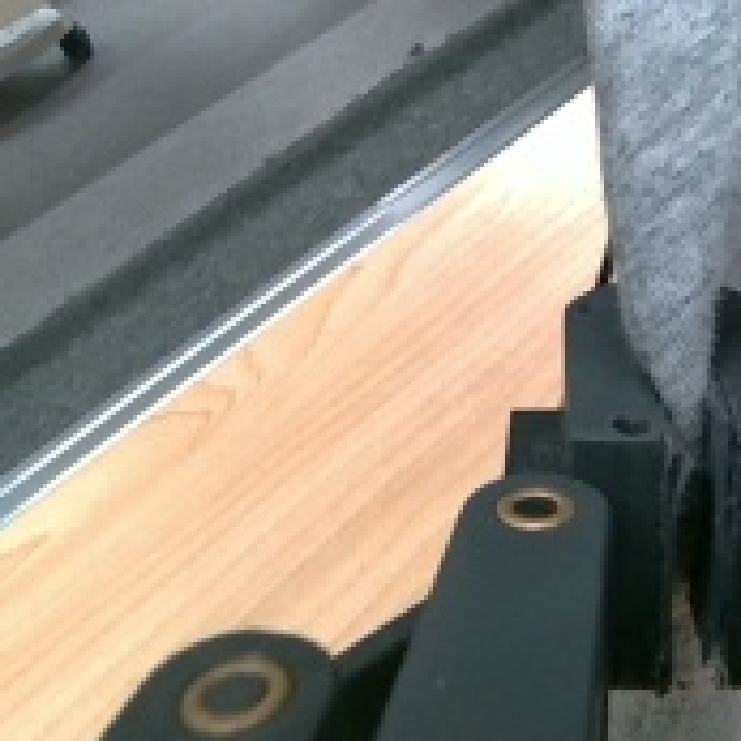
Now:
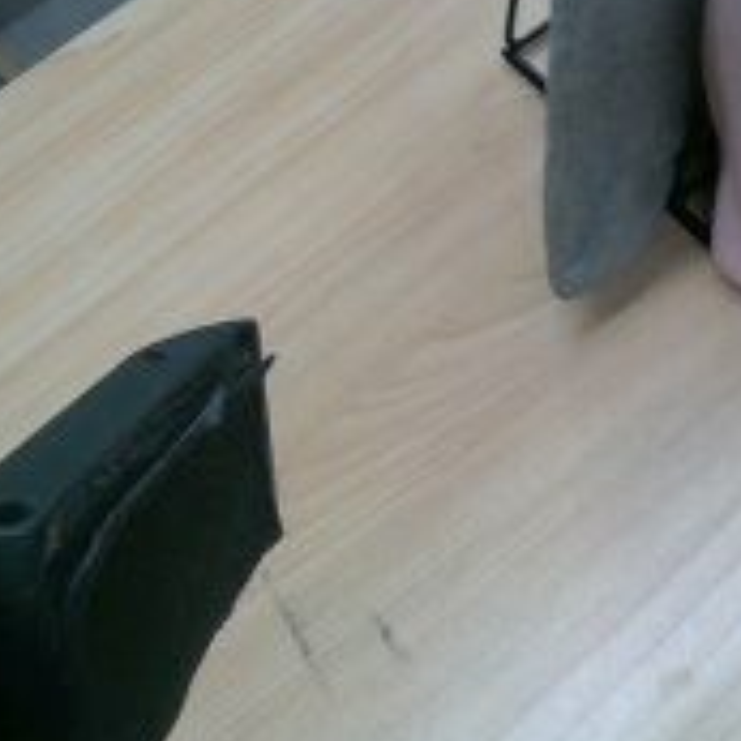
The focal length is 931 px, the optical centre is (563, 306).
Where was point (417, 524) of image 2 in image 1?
out of view
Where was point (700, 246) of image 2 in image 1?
out of view
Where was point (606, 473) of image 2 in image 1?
out of view
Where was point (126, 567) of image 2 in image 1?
on the gripper
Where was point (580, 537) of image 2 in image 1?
out of view
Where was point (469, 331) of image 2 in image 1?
out of view
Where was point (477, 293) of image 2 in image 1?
out of view
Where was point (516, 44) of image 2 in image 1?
hidden
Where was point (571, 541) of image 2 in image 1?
out of view
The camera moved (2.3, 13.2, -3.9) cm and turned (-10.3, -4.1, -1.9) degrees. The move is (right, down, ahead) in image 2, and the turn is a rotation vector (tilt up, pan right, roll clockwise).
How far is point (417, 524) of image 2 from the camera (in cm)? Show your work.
In image 1: out of view, so can't triangulate
Depth by eye ≈ 26.2 cm
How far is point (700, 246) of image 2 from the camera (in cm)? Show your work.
In image 1: out of view, so can't triangulate
Depth by eye ≈ 28.7 cm
